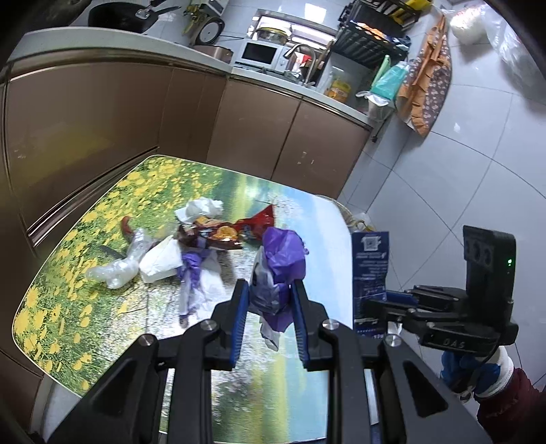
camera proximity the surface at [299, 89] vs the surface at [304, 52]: The surface at [299, 89].
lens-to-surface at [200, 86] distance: 73.3 centimetres.
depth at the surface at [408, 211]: 77.5 centimetres.
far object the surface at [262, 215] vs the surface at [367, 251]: The surface at [262, 215].
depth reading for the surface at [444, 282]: 48.0 centimetres.
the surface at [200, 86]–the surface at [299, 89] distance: 55.2 centimetres.
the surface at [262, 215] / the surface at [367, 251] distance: 20.0 centimetres.
